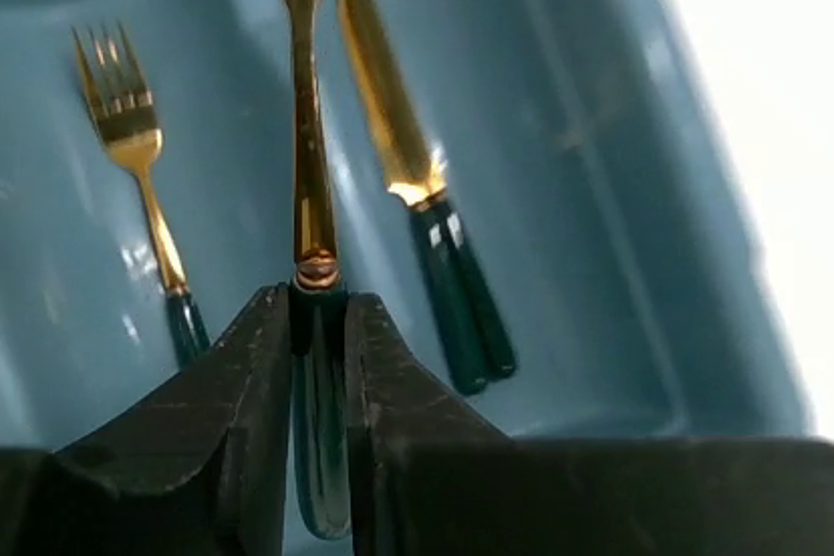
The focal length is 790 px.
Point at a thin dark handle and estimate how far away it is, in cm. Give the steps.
Position in the image: (474, 341)
Edge pixels: (428, 205), (487, 380)
Span in pixels = sqrt((487 - 428)**2 + (380 - 205)**2) = 185 px
Physical span ~ 7.8 cm
Depth = focal length * physical span / span in pixels = 790 * 7.8 / 185 = 33.3 cm
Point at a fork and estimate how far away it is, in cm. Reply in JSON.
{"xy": [121, 103], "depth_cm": 30.2}
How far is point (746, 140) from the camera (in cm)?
40.2
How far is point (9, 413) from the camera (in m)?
0.221
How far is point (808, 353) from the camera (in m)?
0.396
